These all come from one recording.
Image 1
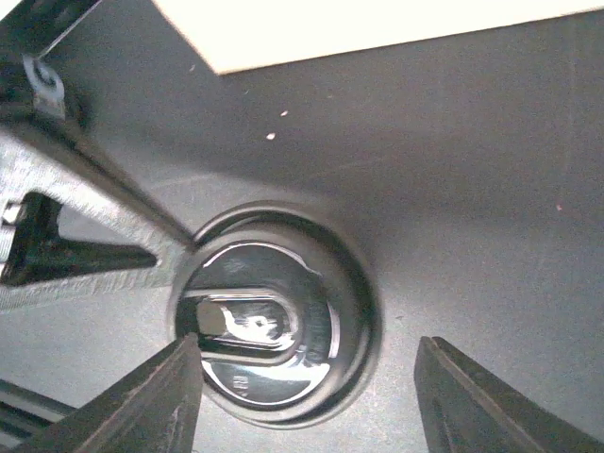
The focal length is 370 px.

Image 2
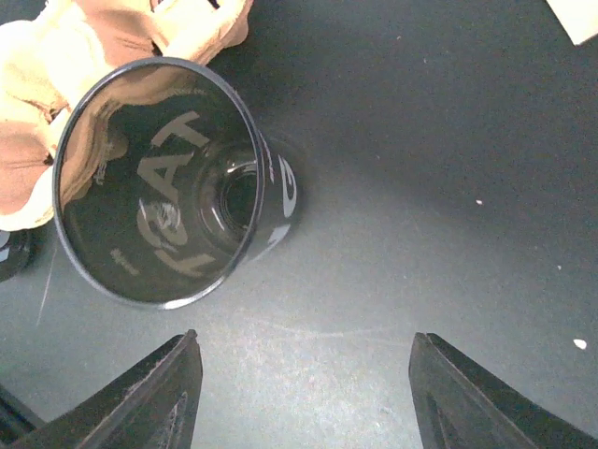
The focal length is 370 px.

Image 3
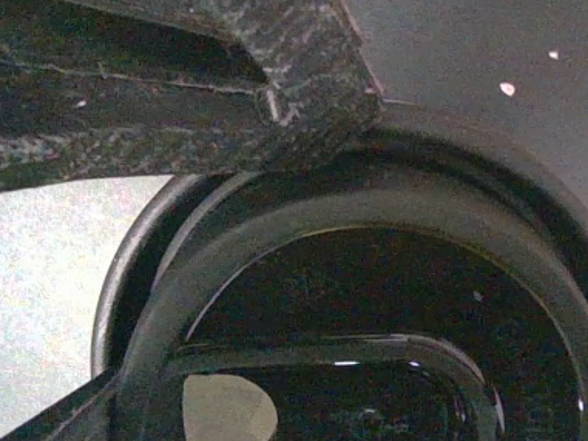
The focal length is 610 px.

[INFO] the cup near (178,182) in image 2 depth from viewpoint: 193mm.
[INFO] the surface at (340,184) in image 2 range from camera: 203mm.
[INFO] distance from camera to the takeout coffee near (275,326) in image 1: 134mm.
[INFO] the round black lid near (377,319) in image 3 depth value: 84mm.
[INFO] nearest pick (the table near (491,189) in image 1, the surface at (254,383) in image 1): The surface at (254,383) in image 1.
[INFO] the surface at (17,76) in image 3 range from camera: 63mm.
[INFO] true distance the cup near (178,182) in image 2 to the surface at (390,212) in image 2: 113mm.
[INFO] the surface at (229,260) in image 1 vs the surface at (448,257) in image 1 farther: The surface at (448,257) in image 1.
